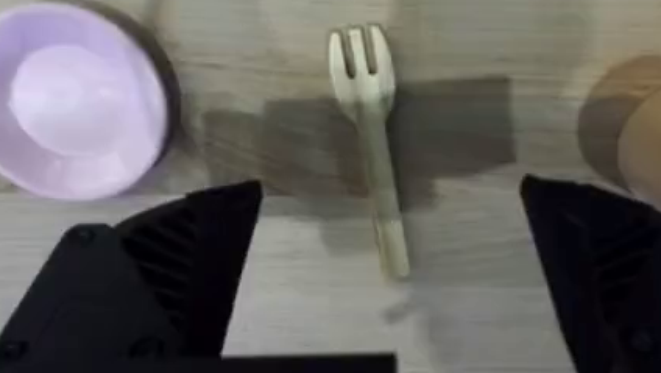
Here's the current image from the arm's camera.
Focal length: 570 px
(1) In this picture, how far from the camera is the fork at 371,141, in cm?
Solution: Close to 23.8 centimeters.
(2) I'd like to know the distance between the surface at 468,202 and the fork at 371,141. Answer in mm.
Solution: They're about 52 millimeters apart.
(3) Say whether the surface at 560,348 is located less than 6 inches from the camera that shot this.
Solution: Nope.
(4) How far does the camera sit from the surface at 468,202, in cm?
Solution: The depth is 24.9 centimeters.
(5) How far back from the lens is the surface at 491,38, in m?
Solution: It's 0.222 meters away.
